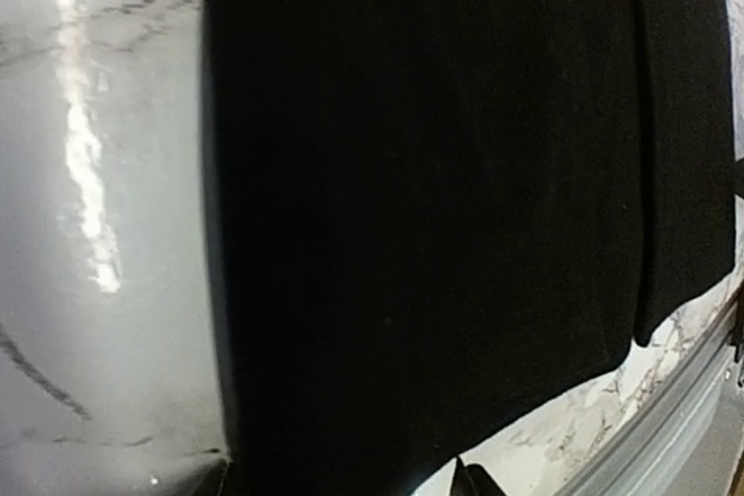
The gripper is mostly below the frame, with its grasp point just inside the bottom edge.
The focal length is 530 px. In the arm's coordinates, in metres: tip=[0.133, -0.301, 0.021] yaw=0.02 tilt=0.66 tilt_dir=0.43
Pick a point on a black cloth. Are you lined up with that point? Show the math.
Black cloth: pixel (458, 89)
Going straight down, the gripper lands at: (319, 469)
Error right in the image ≈ 0.039 m
Error up in the image ≈ 0.076 m
Image right, in the arm's axes = (cos(yaw), sin(yaw)) = (cos(0.02), sin(0.02)) = (1.000, 0.020)
Image up, in the arm's axes = (-sin(yaw), cos(yaw)) = (-0.020, 1.000)
Move = error right × image right + error up × image up = 0.039 × (1.000, 0.020) + 0.076 × (-0.020, 1.000) = (0.037, 0.077) m
Goal = tip + move = (0.133, -0.301) + (0.037, 0.077) = (0.170, -0.224) m
Length of the move = √(0.037² + 0.077²) = 0.085 m
Lined up (within 0.02 m)? 0.085 ≥ 0.02, so no
